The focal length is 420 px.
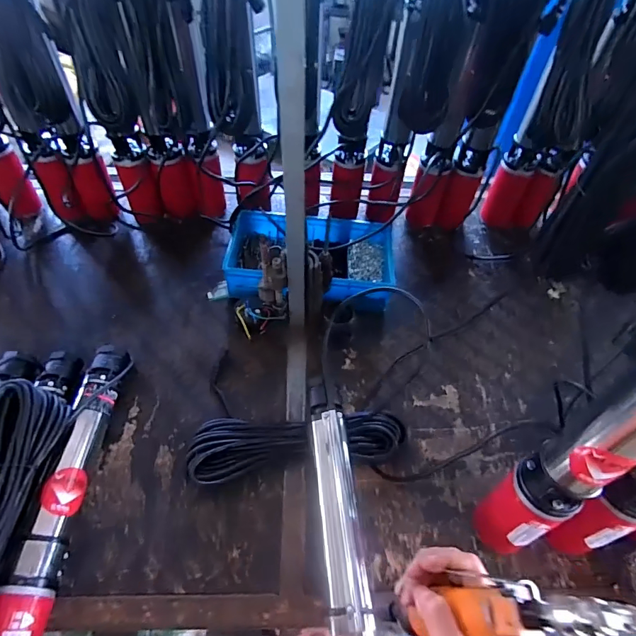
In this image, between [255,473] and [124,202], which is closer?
[255,473]

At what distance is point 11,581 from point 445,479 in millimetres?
606

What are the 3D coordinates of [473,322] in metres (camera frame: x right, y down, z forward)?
(0.332, 0.010, 0.893)

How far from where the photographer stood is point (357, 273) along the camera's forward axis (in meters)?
0.924

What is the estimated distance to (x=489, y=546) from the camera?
0.619m

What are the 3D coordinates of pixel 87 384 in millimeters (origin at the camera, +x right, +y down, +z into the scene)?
(-380, 110, 689)

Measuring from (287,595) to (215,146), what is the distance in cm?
90.0

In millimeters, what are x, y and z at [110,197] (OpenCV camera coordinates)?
(-505, -294, 1015)

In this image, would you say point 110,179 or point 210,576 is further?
point 110,179

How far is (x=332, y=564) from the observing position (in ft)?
1.729

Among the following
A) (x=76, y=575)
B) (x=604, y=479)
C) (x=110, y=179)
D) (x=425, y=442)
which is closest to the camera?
(x=604, y=479)

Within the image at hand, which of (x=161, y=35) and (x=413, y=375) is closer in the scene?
(x=161, y=35)

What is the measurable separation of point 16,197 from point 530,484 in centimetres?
119.3

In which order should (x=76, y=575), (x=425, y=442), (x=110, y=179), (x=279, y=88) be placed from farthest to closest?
(x=110, y=179), (x=425, y=442), (x=76, y=575), (x=279, y=88)

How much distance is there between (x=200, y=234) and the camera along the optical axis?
1039mm

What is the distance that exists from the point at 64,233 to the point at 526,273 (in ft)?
3.757

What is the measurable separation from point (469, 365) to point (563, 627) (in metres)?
0.574

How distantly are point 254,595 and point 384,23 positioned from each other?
32.03 inches

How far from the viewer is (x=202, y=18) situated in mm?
571

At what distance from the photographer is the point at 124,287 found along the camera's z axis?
927 mm

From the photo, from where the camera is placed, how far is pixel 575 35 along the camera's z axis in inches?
23.05

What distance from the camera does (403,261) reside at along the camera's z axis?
3.347 ft

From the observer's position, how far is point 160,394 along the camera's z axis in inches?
29.63
